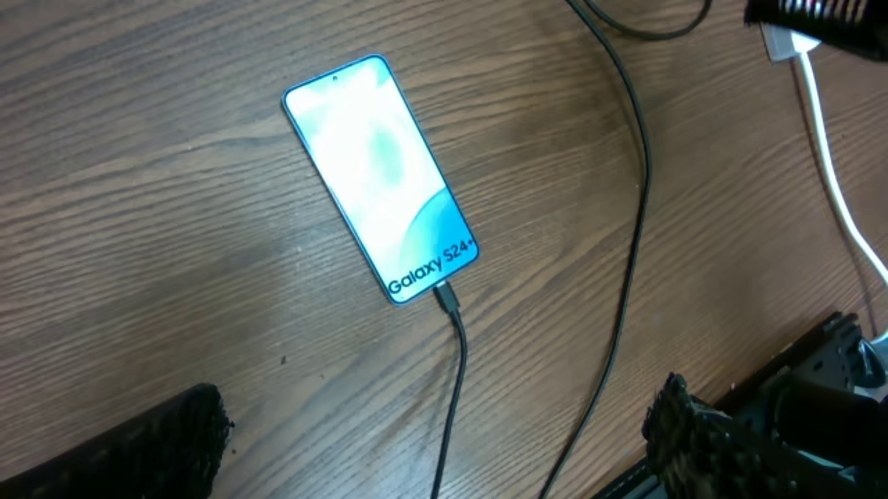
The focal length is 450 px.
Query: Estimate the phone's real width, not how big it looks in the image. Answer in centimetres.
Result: 7.2 cm
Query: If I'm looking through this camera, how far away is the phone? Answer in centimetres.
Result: 29.4 cm
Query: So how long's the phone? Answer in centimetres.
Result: 15.5 cm
